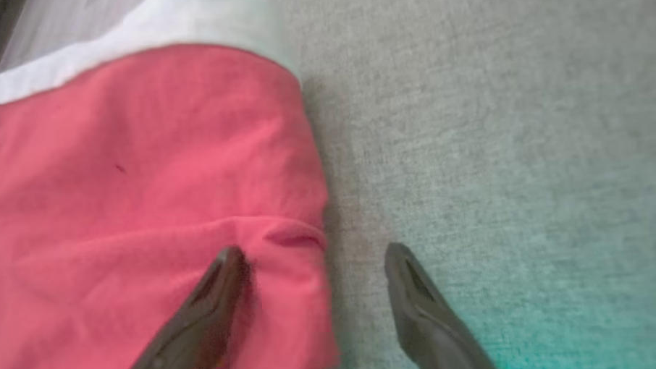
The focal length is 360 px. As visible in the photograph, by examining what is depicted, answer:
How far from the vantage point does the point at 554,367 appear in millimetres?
76

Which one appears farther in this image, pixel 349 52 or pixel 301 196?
pixel 349 52

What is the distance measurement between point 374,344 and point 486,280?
0.033m

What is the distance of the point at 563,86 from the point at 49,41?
1.995 meters

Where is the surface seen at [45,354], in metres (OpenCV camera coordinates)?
(-0.090, 0.054, 0.102)

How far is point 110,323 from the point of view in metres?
0.099

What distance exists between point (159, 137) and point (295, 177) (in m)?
0.046

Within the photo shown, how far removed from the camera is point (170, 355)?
6.6 centimetres

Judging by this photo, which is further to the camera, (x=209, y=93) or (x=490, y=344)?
(x=209, y=93)

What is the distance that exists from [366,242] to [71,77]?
115 mm

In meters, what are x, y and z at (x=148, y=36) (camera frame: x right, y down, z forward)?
(-0.054, -0.045, 0.110)

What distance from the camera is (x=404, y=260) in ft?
0.303

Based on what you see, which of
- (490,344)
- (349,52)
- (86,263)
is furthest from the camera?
(349,52)

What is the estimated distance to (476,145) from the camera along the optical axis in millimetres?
104

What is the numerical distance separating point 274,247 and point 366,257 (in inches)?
1.10

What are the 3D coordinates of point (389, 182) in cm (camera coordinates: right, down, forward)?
(1.8, 0.0, 11.0)

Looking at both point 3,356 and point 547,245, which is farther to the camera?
point 3,356

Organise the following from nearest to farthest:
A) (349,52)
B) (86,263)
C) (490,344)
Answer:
(490,344) < (86,263) < (349,52)

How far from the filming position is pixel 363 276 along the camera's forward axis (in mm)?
101

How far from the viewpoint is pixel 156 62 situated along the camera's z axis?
10.9 centimetres

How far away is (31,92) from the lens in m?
0.131

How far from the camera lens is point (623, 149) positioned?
88mm

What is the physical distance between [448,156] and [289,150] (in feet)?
0.149
